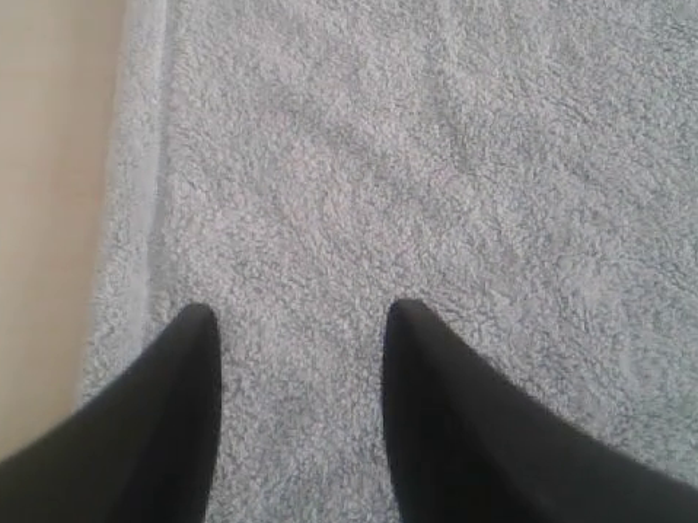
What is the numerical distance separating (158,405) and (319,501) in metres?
0.153

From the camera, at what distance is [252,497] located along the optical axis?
217 mm

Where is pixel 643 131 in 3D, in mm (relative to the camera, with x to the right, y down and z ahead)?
(119, -53, 299)

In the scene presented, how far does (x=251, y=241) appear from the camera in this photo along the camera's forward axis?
0.246 meters

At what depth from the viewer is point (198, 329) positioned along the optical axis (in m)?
0.104

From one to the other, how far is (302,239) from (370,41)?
91 millimetres

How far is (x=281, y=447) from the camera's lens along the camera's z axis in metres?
0.226

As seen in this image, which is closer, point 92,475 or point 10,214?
point 92,475

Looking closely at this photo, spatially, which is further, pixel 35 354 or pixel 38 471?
pixel 35 354

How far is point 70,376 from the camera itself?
0.230 metres

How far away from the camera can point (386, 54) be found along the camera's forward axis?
0.284 m

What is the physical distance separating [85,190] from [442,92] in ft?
0.463

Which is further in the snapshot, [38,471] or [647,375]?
[647,375]

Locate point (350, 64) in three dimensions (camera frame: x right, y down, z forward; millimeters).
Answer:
(1, -78, 279)

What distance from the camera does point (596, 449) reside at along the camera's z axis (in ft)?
0.254

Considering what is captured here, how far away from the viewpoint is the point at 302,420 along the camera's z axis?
0.752ft

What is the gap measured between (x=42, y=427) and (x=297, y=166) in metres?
0.120

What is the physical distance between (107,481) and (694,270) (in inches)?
10.23

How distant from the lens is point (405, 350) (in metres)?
0.107

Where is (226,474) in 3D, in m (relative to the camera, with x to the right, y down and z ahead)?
(-0.036, 0.062, 0.217)

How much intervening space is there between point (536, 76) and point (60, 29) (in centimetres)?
19.4
